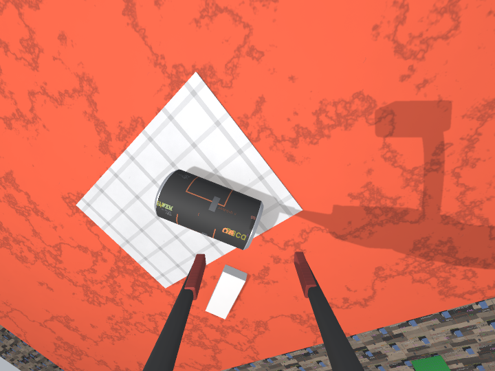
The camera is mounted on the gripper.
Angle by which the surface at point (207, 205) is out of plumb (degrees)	52 degrees
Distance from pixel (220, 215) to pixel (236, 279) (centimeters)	15.4 cm
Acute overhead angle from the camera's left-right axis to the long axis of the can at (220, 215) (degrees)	19 degrees
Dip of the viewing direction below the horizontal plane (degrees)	67 degrees
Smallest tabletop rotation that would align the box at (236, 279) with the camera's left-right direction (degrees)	69 degrees
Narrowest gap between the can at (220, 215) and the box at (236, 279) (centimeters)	8.6 cm
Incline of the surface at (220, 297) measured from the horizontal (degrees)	0 degrees
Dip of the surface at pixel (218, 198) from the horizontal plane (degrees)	58 degrees
